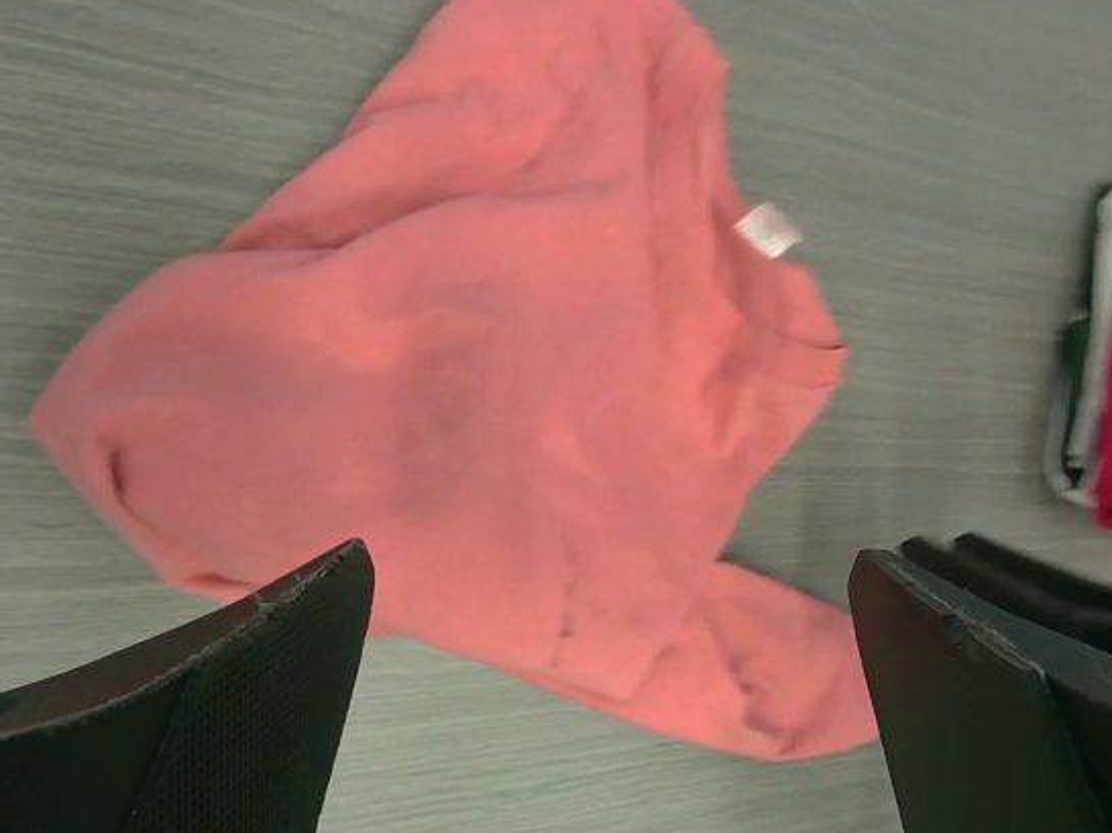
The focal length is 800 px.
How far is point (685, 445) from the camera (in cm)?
40.2
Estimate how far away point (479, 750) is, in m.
0.361
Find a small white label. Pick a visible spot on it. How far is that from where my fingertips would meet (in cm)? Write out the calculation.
Where the fingertips would meet: pixel (619, 567), depth ≈ 14.9 cm
Small white label: pixel (764, 225), depth ≈ 40.0 cm
Forward = object depth − fingertip depth = 40.0 − 14.9 = 25.1 cm
Right of the fingertips ≈ 6.7 cm
Down from the fingertips ≈ -14.0 cm
Distance = √(forward² + right² + down²) = √(25.1² + 6.7² + (-14.0)²) = 29.5 cm
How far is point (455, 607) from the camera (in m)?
0.326
